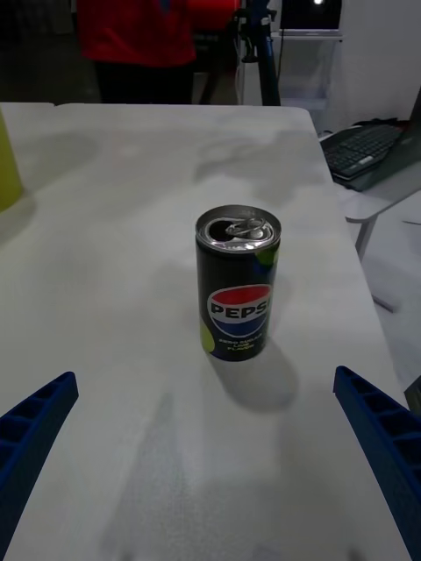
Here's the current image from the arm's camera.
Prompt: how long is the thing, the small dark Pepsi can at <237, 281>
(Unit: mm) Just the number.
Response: 112

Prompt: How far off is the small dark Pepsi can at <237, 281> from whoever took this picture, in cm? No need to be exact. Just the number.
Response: 20

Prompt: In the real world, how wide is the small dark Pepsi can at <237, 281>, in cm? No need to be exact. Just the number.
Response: 5

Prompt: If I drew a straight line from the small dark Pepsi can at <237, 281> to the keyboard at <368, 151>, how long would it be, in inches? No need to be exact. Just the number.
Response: 36

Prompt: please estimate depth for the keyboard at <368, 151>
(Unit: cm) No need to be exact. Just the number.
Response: 93

